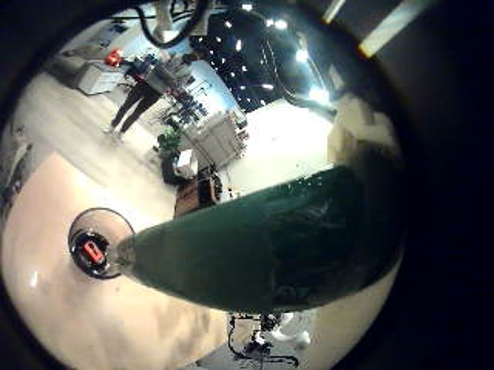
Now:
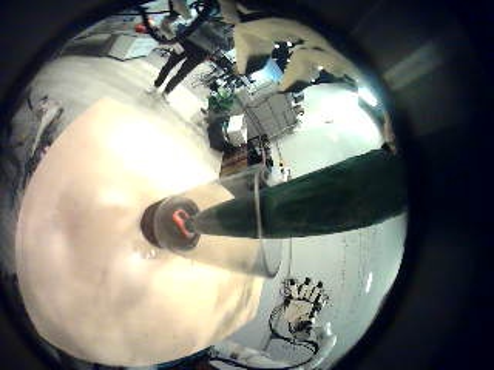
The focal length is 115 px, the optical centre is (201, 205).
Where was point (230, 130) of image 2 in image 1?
[181, 164]
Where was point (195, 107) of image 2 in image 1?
[148, 145]
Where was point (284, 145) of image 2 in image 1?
[234, 170]
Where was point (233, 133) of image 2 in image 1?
[183, 167]
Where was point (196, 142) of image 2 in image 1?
[150, 179]
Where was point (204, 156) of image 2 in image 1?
[157, 192]
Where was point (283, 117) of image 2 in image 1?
[229, 145]
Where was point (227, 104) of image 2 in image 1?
[175, 140]
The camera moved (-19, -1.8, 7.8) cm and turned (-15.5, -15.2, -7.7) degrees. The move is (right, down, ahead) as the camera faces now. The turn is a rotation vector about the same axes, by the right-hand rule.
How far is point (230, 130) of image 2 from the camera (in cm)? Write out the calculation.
Same point in image 1: (181, 164)
Lens distortion: too large to triangulate
Estimated depth ≈ 143.5 cm
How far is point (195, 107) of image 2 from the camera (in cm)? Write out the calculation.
Same point in image 1: (148, 145)
Lens distortion: too large to triangulate
Estimated depth ≈ 141.0 cm
